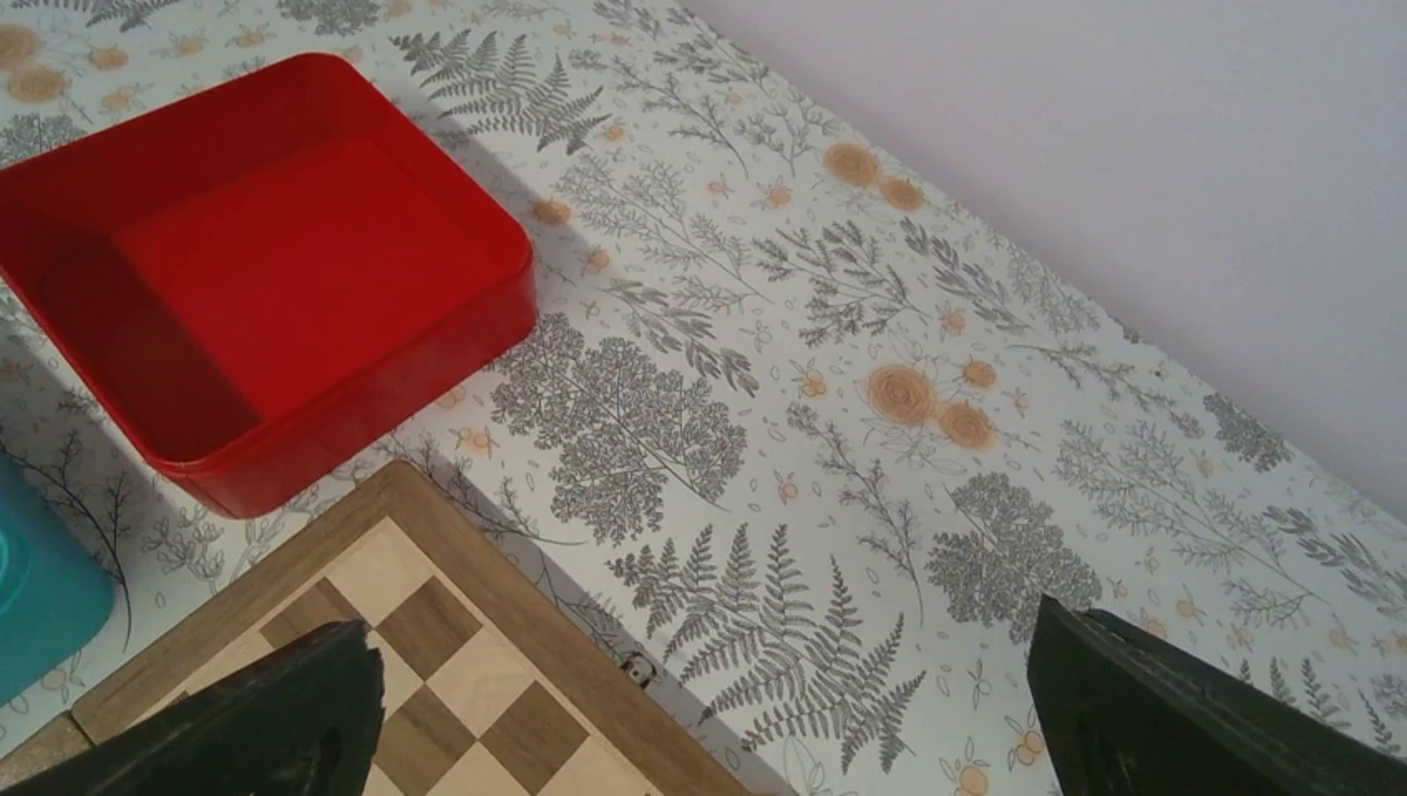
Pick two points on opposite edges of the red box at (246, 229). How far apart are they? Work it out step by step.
Real size ≈ 19.6 cm
Opposite edges: (163, 108), (386, 431)
Apparent size = √((386 - 163)² + (431 - 108)²) = 393 px
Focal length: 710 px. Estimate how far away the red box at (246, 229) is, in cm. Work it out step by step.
Distance from the camera = focal length × real size / apparent size = 710 × 19.6 / 393 = 35.4 cm
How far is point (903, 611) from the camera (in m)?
0.348
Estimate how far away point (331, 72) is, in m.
0.385
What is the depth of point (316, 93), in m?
0.394
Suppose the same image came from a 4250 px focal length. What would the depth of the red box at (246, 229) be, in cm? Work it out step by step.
Distance from the camera = focal length × real size / apparent size = 4250 × 19.6 / 393 = 212.0 cm
